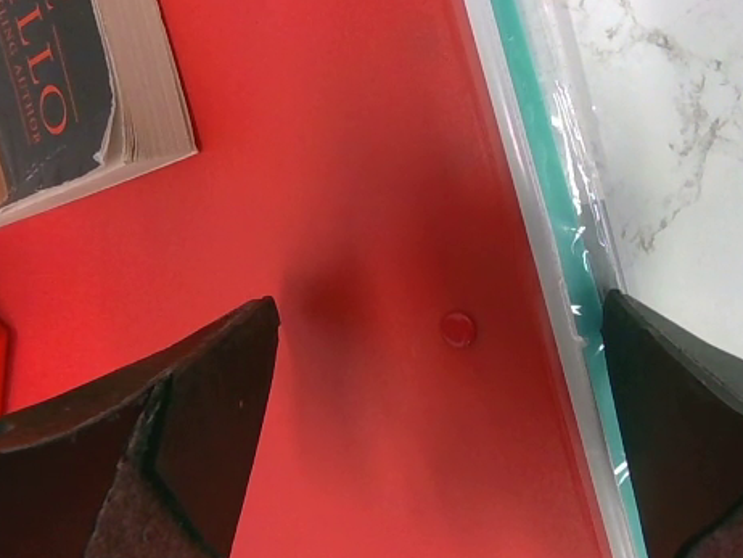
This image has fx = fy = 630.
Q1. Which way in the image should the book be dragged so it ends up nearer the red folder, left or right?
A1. right

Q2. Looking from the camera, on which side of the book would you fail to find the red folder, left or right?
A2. left

